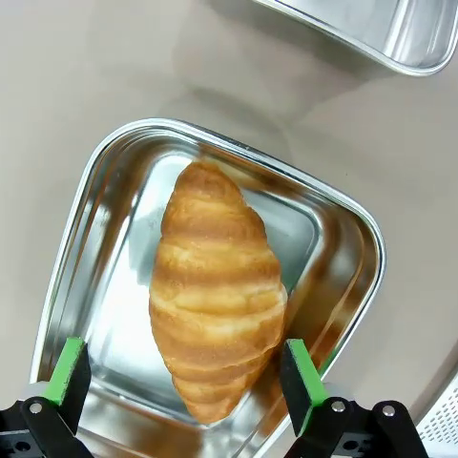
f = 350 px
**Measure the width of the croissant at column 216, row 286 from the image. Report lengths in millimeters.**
64 mm

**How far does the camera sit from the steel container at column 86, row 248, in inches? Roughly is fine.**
6 in

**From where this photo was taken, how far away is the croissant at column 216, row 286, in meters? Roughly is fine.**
0.15 m

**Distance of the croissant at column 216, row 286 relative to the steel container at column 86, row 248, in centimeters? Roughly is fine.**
6 cm

